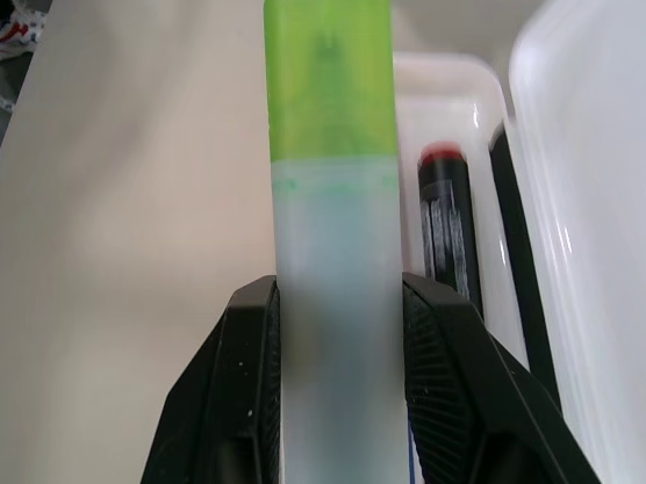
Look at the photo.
Question: How far into the scene is pixel (588, 2), counting from the camera (inches)?
Answer: Approximately 6.4in

Question: Which of these is closer to the viewer: pixel (540, 260) or pixel (380, 223)?
Answer: Pixel (380, 223)

Question: Does pixel (495, 98) lie farther from the camera than pixel (371, 225)? True or false?
Answer: True

Question: how far is pixel (158, 117) from pixel (371, 225) in real life
[inches]
Answer: Approximately 5.4in

Question: From the camera, how far is pixel (158, 117) (inches)?
Answer: Approximately 7.5in

Question: How far would I have to move to get from pixel (553, 296) to pixel (495, 98) in a straight line (inches)?
Answer: Approximately 3.5in

Question: depth of pixel (553, 296)
[inches]
Answer: Approximately 6.3in

Question: Determine the distance from pixel (588, 2) to pixel (540, 260). [inches]
Answer: Approximately 3.6in

